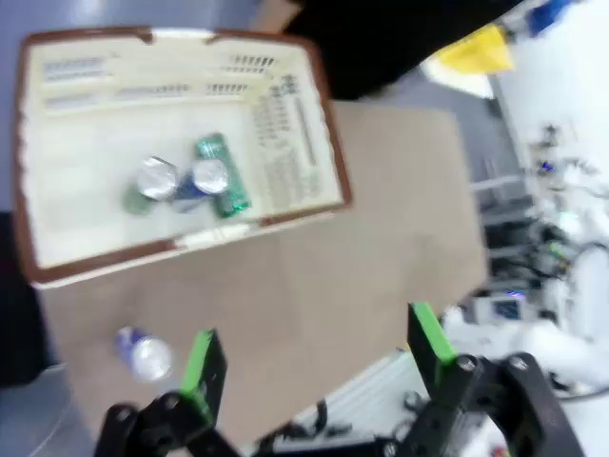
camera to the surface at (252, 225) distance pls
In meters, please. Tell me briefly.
Somewhere near 0.36 m.
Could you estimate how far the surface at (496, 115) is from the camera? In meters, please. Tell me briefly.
Close to 3.50 m.
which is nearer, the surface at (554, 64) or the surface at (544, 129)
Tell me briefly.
Closer: the surface at (544, 129)
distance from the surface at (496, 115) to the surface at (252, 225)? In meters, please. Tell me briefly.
roughly 4.14 m
